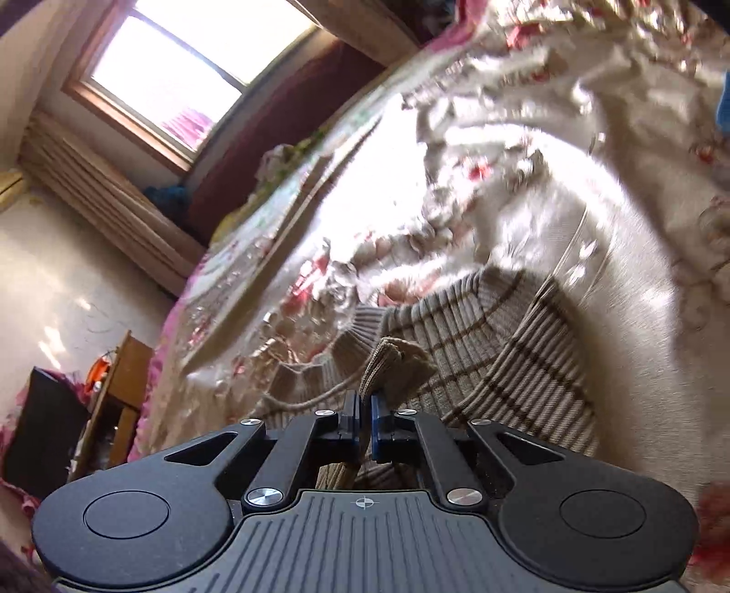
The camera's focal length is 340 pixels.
Question: Measure the sleeve cuff at pixel (388, 365) to the point at (419, 304), straight line. (in m)
Answer: 0.145 m

Question: So how far away from us is the sleeve cuff at pixel (388, 365) in this picture in m?
Answer: 0.132 m

Question: Please report the distance between the lens and the point at (181, 120). (in m)
Answer: 1.914 m

